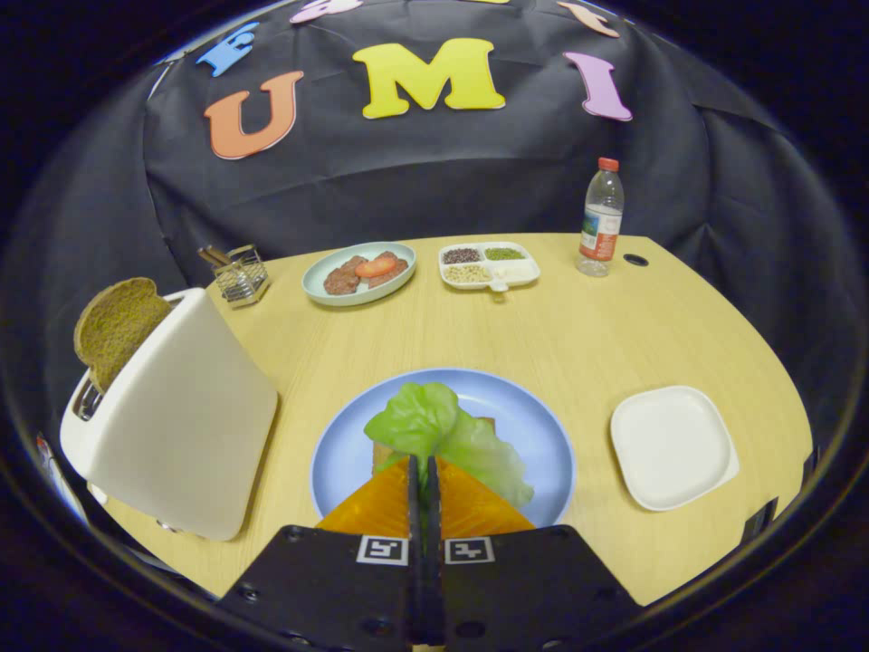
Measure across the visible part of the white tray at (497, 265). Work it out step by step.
Actual size ≈ 16.9 cm
Opposite edges: (439, 266), (538, 266)
Size in the image = 538 - 439 = 99 px
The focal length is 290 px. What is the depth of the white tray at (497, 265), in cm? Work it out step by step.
Distance = focal length · actual size / size in the image = 290 · 16.9 / 99 = 49.5 cm
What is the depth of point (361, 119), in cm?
51.5
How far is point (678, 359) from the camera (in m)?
0.279
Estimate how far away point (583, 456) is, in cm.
21.1
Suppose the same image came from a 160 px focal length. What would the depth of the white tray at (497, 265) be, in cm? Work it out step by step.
Distance = focal length · actual size / size in the image = 160 · 16.9 / 99 = 27.3 cm
